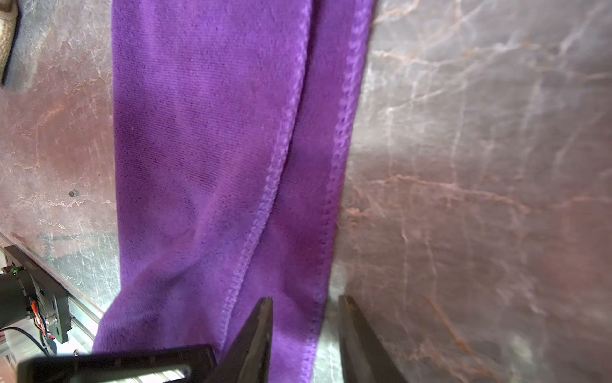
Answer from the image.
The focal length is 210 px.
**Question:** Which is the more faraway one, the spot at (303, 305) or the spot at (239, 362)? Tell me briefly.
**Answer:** Probably the spot at (303, 305).

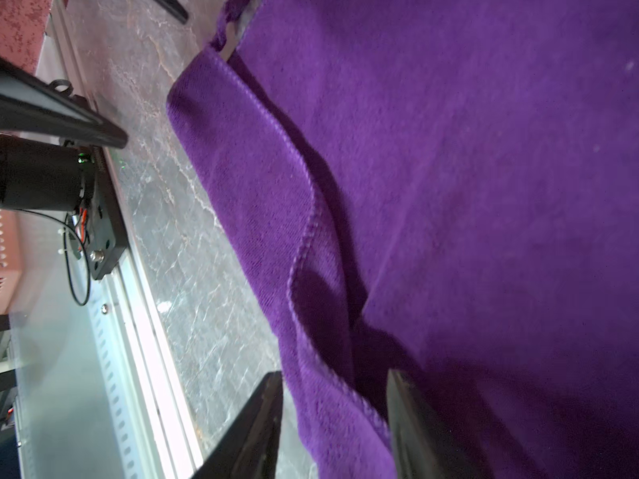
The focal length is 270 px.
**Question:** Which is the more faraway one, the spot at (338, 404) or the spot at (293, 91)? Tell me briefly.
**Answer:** Probably the spot at (293, 91).

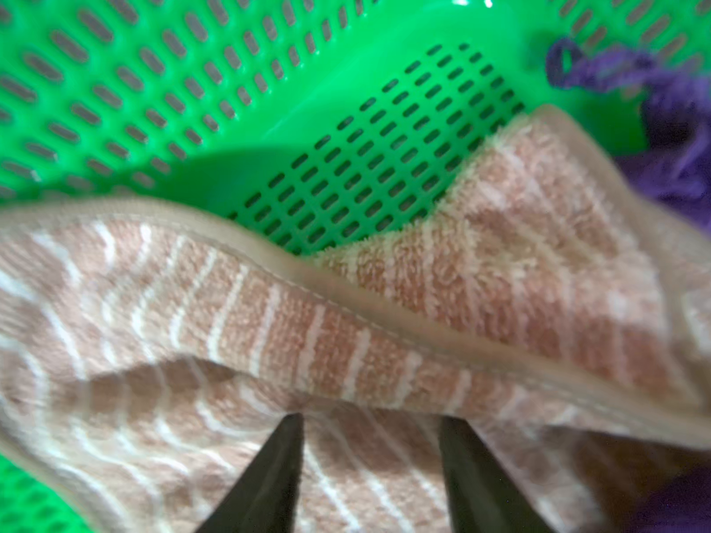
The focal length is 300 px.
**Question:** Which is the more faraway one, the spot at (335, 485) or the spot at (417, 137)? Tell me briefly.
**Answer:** Probably the spot at (417, 137).

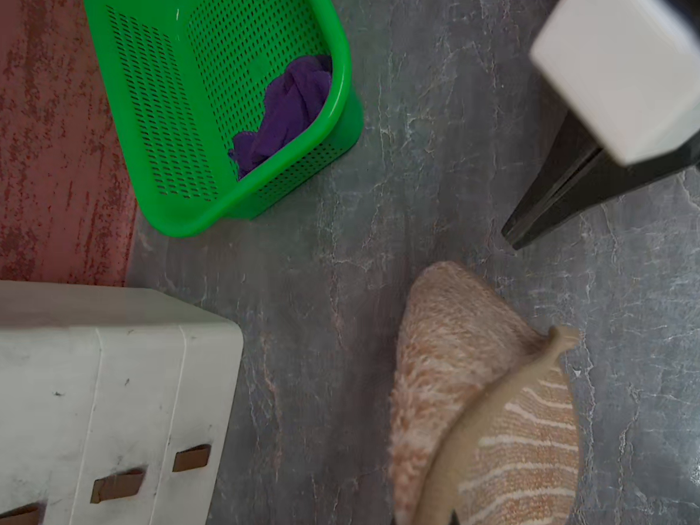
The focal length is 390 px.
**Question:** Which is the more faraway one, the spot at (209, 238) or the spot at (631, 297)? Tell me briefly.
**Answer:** Probably the spot at (209, 238).

